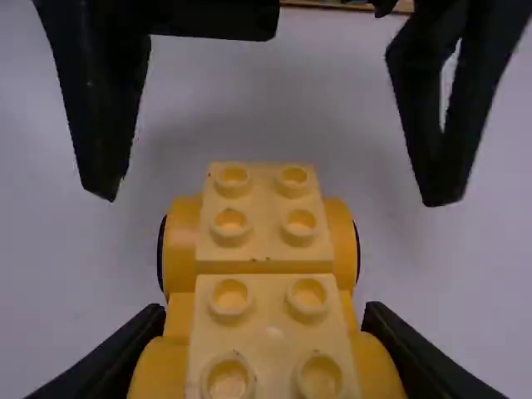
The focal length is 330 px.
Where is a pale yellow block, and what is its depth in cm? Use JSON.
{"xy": [252, 340], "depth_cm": 6.8}
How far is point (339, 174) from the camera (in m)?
0.164
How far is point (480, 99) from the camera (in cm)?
9.0
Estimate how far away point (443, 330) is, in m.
0.111
